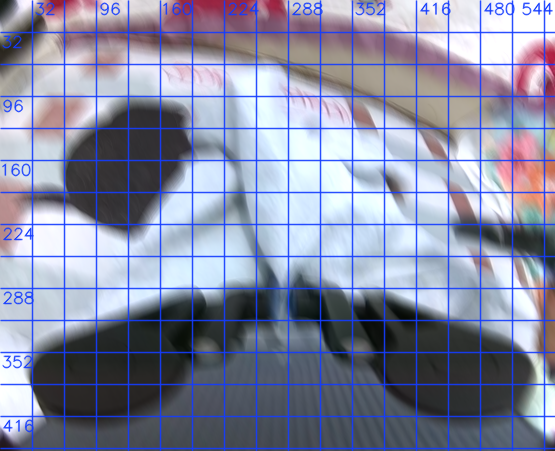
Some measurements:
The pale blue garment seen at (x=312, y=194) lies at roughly 0.16 m from the camera.
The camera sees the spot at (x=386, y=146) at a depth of 0.37 m.
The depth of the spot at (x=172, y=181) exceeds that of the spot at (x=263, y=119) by 0.05 m.
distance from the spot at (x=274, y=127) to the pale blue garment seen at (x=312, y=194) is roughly 0.05 m
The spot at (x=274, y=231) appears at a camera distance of 0.15 m.
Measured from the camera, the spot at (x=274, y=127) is 0.16 m away.
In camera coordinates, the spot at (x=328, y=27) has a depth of 0.33 m.
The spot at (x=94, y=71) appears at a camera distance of 0.26 m.
